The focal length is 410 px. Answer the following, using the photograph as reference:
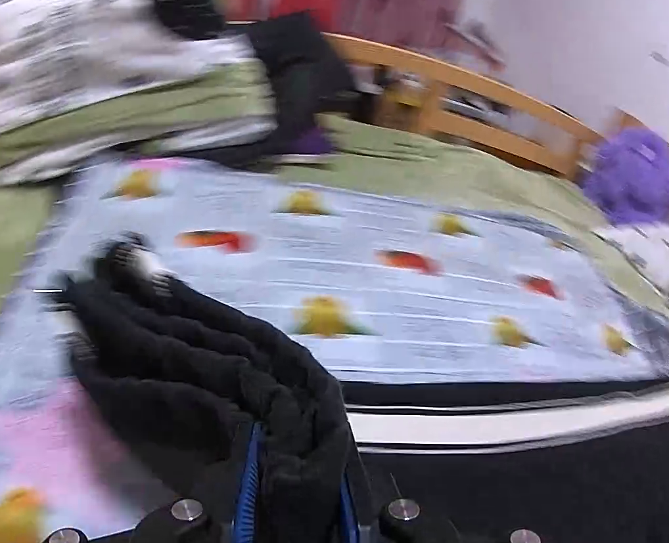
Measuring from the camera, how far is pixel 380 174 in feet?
2.65

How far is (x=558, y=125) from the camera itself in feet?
3.85

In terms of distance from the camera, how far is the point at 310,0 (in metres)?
1.81

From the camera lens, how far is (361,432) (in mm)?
291

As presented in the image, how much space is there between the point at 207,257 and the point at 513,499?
39.4cm

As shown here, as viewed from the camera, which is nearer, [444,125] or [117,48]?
[117,48]

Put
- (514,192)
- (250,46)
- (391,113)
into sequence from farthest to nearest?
(391,113) > (514,192) > (250,46)

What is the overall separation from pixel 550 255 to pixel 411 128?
0.63m

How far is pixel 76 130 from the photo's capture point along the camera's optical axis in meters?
0.51

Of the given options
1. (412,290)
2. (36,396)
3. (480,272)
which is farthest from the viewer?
(480,272)

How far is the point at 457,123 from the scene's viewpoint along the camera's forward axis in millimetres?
1136

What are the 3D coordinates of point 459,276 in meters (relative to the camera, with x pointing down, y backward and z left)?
(0.004, -0.534, -0.170)

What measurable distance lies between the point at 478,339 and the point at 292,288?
221mm

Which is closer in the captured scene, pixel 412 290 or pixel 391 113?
pixel 412 290

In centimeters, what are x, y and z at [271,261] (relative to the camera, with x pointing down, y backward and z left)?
(-1.2, -45.7, 7.1)

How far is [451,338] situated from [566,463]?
0.19m

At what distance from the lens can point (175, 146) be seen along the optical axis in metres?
0.57

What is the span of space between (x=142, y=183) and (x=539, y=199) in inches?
39.79

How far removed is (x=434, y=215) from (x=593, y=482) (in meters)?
0.48

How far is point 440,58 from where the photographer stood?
188.6cm

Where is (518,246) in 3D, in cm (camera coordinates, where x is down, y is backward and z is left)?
(-5.2, -66.4, -32.6)

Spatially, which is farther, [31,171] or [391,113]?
[391,113]

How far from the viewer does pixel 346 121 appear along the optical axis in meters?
1.06
